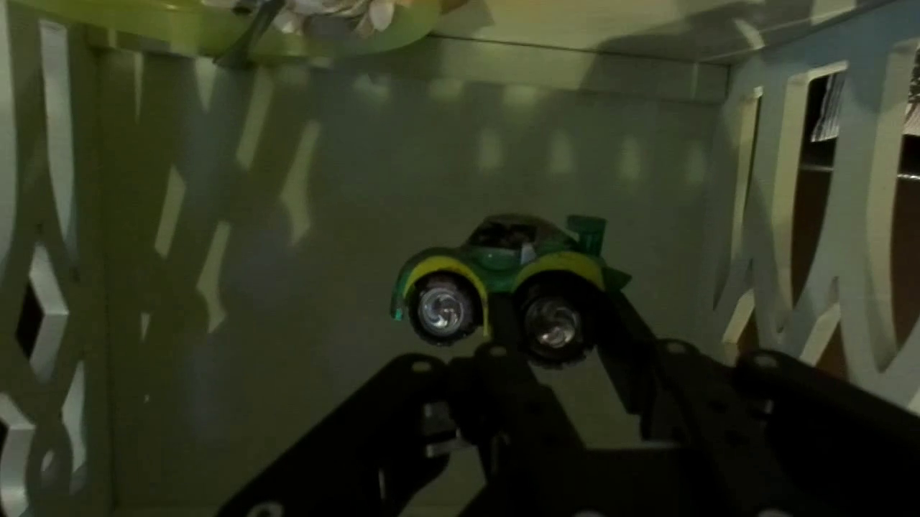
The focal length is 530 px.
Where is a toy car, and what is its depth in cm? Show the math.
Pixel: (522, 259)
Edges: (405, 263), (599, 295)
Span in the image = sqrt((599 - 405)^2 + (295 - 263)^2) = 197 px
Real span ≈ 6.6 cm
Depth = focal length * real span / span in the image = 530 * 6.6 / 197 = 17.8 cm
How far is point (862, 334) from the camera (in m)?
0.223
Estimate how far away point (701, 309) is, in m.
0.341
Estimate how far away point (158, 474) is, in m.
0.333
